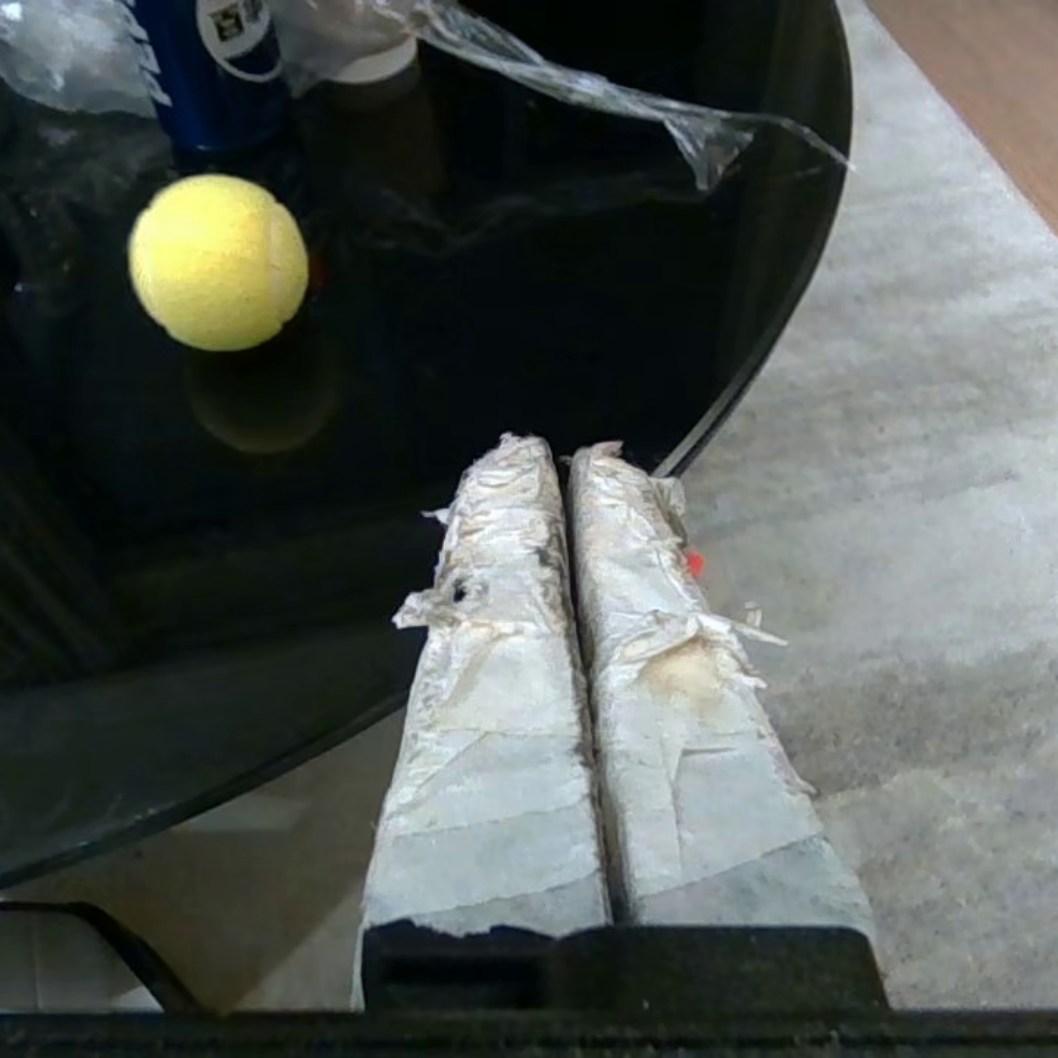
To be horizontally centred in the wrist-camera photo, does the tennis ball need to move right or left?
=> right
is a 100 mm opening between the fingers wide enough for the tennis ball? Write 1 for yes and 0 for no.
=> 1
